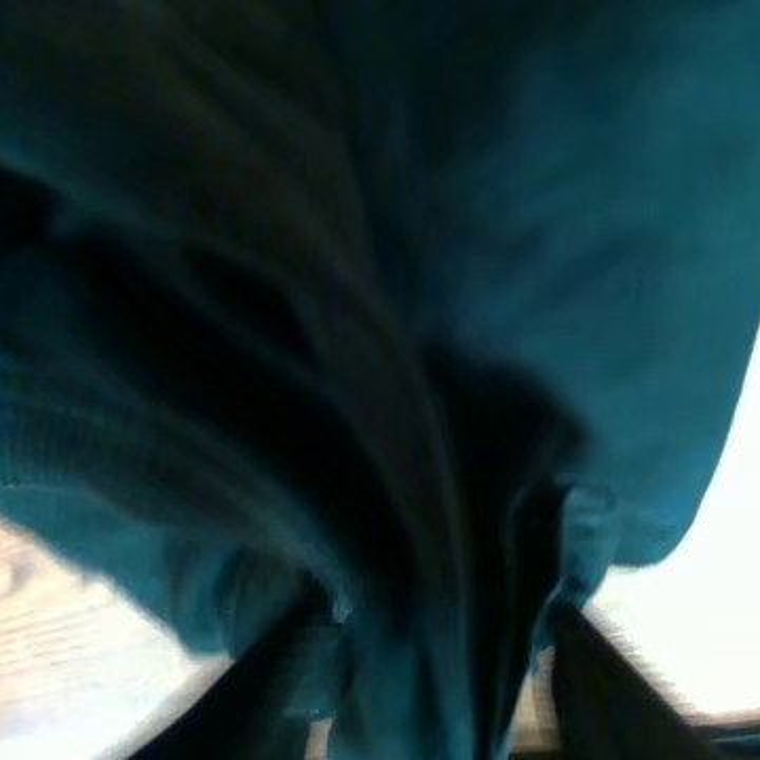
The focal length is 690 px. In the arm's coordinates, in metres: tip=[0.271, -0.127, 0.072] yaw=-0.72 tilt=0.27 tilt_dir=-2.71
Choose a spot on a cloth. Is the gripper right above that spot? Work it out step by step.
Cloth: pixel (267, 277)
Going straight down, the gripper lands at: (468, 376)
Error right in the picture ≈ -0.038 m
Error up in the picture ≈ 0.020 m
Picture right, in the arm's axes = (cos(yaw), sin(yaw)) = (cos(-0.72), sin(-0.72)) = (0.752, -0.659)
Picture up, in the arm's axes = (-sin(yaw), cos(yaw)) = (0.659, 0.752)
Move = error right * picture right + error up * picture up = -0.038 * (0.752, -0.659) + 0.020 * (0.659, 0.752) = (-0.015, 0.040) m
Target = tip + move = (0.271, -0.127) + (-0.015, 0.040) = (0.256, -0.087) m
Length of the move = sqrt((-0.015)^2 + 0.040^2) = 0.043 m
Lined up (within 0.02 m)? 0.043 >= 0.02, so no
